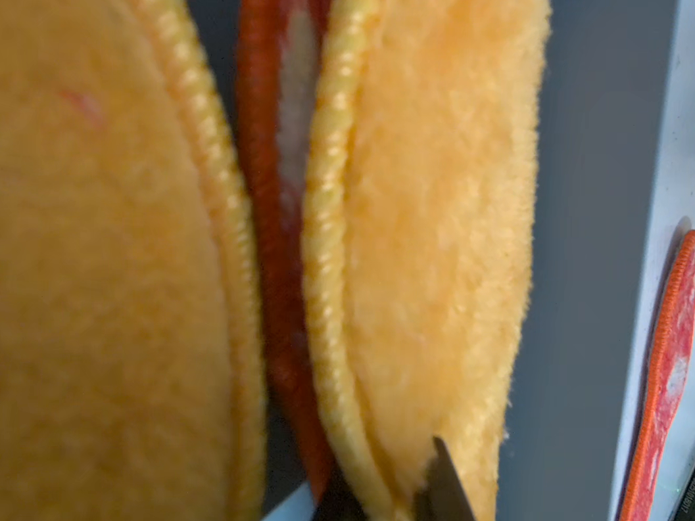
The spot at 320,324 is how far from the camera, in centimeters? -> 7.0 cm
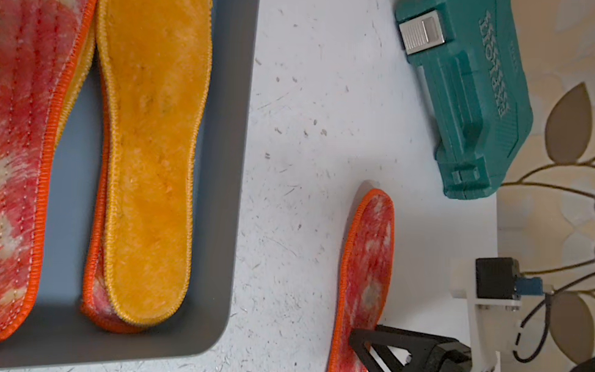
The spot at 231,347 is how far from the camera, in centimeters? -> 29.8 cm
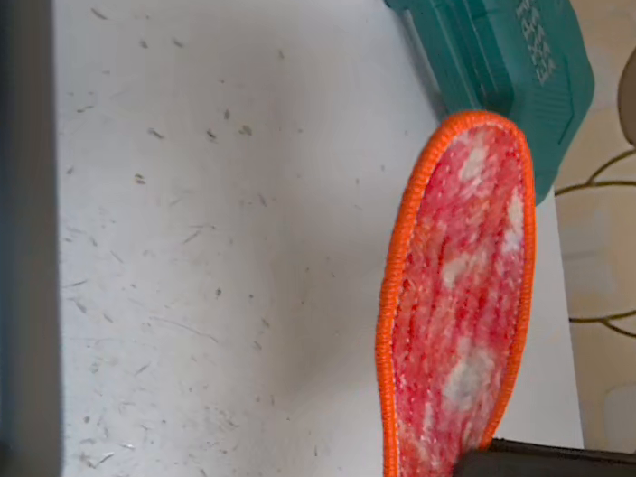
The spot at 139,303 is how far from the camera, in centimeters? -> 27.9 cm
